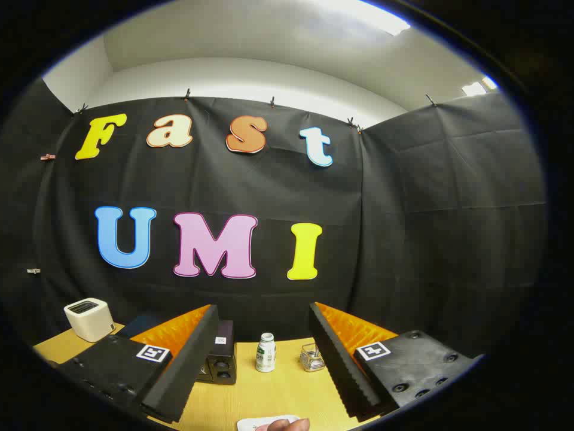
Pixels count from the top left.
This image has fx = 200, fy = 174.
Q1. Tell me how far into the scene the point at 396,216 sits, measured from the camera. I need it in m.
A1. approx. 0.893 m

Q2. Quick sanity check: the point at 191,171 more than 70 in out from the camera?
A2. no

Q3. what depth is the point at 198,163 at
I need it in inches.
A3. approx. 31.4 in

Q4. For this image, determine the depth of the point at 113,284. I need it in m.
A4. approx. 0.572 m

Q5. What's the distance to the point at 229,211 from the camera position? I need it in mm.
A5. approx. 817 mm

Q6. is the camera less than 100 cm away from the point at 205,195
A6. yes

